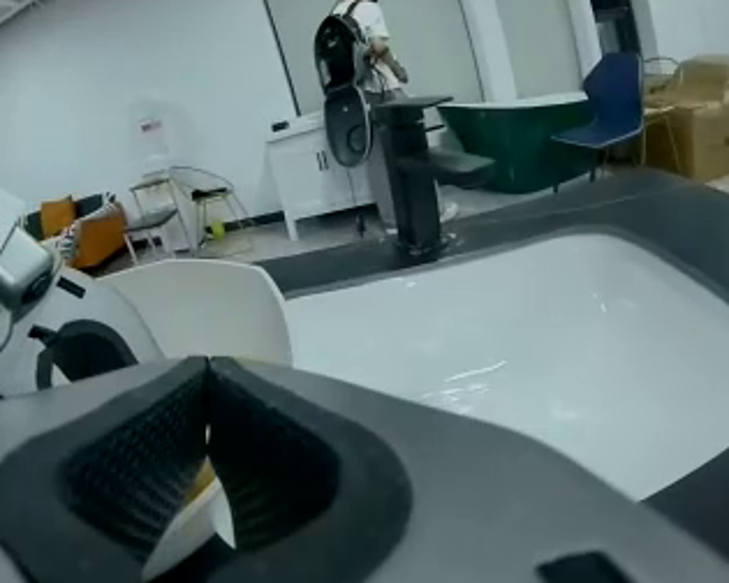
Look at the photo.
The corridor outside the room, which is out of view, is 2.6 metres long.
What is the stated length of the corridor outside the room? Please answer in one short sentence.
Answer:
The corridor is 2.6 metres long.
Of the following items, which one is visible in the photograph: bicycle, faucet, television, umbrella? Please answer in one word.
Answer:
Faucet
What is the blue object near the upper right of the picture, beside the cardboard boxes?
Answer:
A blue chair
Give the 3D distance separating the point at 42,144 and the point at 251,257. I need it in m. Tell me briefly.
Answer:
About 2.51 m.
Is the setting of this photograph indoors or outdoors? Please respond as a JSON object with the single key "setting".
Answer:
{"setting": "indoors"}
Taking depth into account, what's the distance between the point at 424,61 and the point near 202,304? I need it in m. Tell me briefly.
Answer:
That's roughly 3.04 m.
